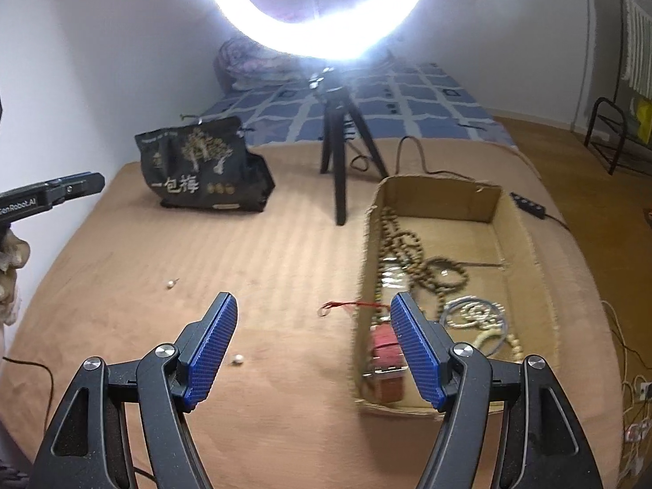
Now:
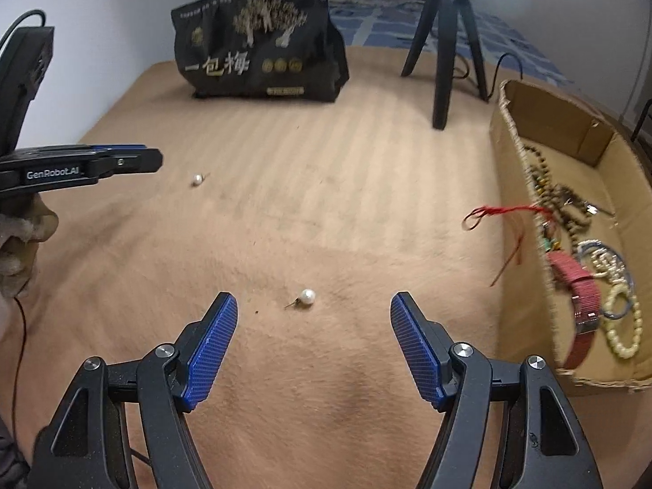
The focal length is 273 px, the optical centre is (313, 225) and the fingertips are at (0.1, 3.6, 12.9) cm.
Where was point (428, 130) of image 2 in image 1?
[330, 228]
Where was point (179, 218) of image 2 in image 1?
[160, 312]
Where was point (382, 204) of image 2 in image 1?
[286, 297]
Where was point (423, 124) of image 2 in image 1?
[327, 223]
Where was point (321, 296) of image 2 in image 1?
[247, 358]
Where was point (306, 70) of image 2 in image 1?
[237, 192]
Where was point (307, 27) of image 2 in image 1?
[233, 158]
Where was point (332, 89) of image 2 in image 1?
[260, 201]
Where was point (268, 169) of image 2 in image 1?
[215, 275]
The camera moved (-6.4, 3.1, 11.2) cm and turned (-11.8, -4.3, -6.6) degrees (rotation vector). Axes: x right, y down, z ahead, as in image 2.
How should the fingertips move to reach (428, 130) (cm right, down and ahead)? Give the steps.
Same point in image 1: (330, 228)
Lens distortion: too large to triangulate
Estimated depth ≈ 24.3 cm
Right of the camera ≈ 11.5 cm
Down from the camera ≈ -9.4 cm
From the fingertips = (right, down, depth) − fingertips = (11.5, -9.4, 24.3) − (0.1, 3.6, 12.9) = (11.4, -13.0, 11.4) cm
Would closing now pinch that exact spot? no
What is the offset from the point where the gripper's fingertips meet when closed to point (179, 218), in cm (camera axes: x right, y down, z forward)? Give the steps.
Same point in image 1: (160, 312)
Lens distortion: too large to triangulate
Estimated depth ≈ 21.0 cm
Right of the camera ≈ -11.3 cm
Down from the camera ≈ -0.5 cm
From the fingertips = (right, down, depth) − fingertips = (-11.3, -0.5, 21.0) − (0.1, 3.6, 12.9) = (-11.4, -4.1, 8.1) cm
Would closing now pinch that exact spot? no
